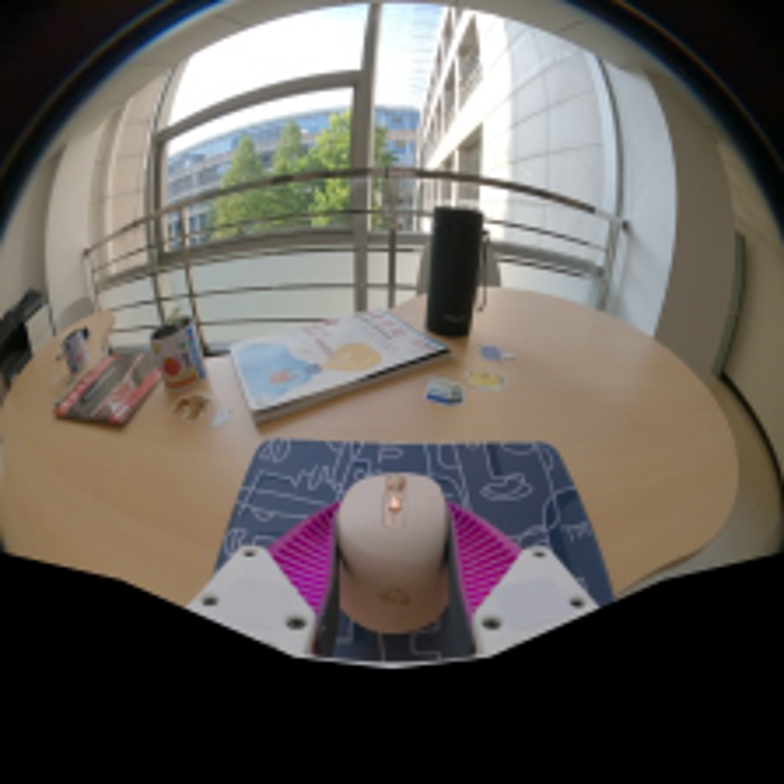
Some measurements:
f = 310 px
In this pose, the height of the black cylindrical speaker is 8 inches.
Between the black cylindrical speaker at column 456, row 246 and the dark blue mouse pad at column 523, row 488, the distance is 14 inches.
